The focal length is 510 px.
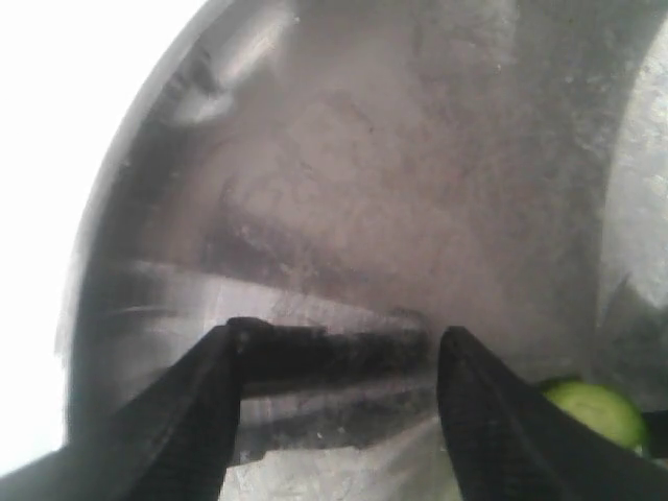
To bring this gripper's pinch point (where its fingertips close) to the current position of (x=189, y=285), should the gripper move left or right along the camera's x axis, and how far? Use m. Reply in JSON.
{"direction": "left", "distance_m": 0.034}

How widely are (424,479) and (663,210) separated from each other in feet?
0.308

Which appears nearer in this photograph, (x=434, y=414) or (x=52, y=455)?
(x=52, y=455)

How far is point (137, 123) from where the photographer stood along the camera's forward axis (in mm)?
121

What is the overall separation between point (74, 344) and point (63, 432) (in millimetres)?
22

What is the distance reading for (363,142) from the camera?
0.128 metres

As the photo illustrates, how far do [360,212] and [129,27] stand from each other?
0.071 meters

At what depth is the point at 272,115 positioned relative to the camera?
4.87 inches

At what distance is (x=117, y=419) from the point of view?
0.079 metres

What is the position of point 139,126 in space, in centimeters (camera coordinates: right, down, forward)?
(-4.5, -2.4, 12.1)

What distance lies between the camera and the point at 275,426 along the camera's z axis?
120mm

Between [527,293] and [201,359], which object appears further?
[527,293]

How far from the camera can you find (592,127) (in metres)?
0.137

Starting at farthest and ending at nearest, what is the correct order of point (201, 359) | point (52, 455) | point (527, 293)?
point (527, 293)
point (201, 359)
point (52, 455)

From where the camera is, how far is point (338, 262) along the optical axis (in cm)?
12.4

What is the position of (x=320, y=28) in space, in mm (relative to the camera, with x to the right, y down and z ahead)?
(-3, -48, 125)

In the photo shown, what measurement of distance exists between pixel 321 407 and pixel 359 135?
66 millimetres

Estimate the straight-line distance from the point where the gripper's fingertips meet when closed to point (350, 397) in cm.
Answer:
0.9

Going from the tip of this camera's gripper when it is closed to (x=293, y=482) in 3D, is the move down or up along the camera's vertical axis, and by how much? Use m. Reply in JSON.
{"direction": "down", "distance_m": 0.027}

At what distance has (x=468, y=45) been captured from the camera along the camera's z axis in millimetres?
133

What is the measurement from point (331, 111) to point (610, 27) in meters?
0.079

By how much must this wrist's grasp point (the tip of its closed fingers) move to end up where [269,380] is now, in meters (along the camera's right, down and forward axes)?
(-0.016, 0.004, 0.000)

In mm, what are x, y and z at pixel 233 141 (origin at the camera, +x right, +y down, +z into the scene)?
(-24, -20, 123)

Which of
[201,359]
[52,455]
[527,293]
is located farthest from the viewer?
[527,293]

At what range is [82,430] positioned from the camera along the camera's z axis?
0.111 m
